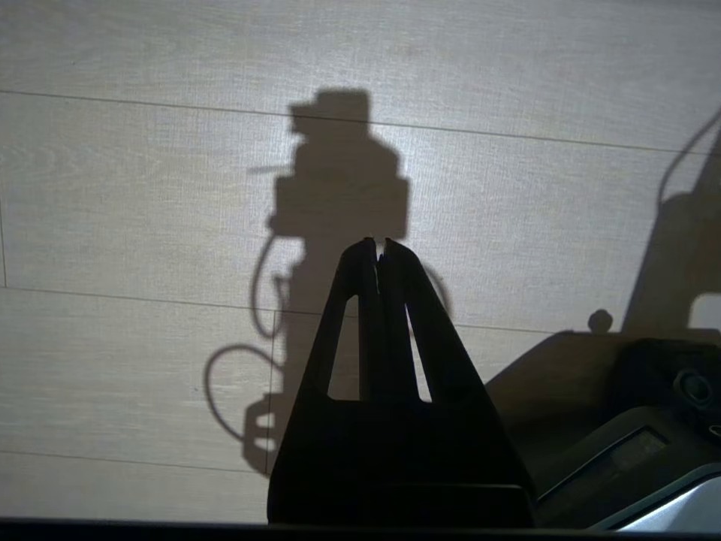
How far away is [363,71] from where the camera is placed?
0.464m

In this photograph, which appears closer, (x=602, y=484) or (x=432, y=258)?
(x=602, y=484)

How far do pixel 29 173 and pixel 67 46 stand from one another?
0.419 ft

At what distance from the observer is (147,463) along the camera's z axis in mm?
545

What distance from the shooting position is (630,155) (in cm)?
49.3

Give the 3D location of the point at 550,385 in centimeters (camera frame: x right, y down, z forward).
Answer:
(20.6, 12.5, 54.2)

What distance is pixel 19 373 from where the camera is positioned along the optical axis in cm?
51.5

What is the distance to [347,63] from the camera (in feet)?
1.514

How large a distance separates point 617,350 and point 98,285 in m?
0.555

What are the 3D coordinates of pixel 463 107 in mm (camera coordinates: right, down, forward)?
(98, -156, 475)

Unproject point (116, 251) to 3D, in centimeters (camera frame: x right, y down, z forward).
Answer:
(-25.1, -2.0, 48.8)

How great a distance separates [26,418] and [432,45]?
0.586m

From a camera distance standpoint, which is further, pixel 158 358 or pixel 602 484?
pixel 158 358

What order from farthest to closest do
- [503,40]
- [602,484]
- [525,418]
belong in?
[525,418] → [503,40] → [602,484]

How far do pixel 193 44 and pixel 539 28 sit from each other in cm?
32.2

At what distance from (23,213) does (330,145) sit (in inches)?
12.57

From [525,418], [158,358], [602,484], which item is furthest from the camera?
[525,418]

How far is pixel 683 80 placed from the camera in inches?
18.86

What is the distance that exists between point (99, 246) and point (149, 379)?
153 millimetres

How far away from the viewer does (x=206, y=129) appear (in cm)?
46.7

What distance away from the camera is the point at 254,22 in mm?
449

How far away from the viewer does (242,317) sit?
50.9 centimetres
